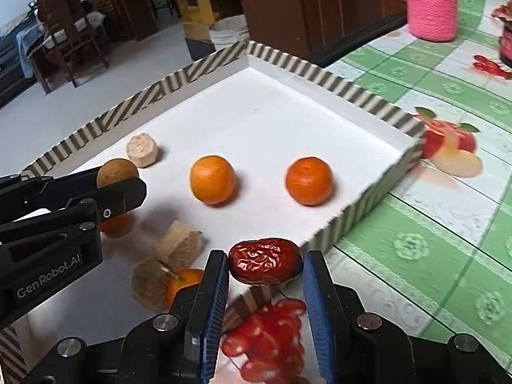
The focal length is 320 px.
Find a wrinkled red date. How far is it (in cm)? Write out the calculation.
Position in the image: (265, 260)
Edges: (265, 238), (265, 285)
Apparent size = 285 - 238 = 47 px
Real size ≈ 1.8 cm
Distance = focal length × real size / apparent size = 320 × 1.8 / 47 = 12.3 cm
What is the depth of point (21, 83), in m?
3.196
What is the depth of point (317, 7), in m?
1.295
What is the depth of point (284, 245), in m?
0.121
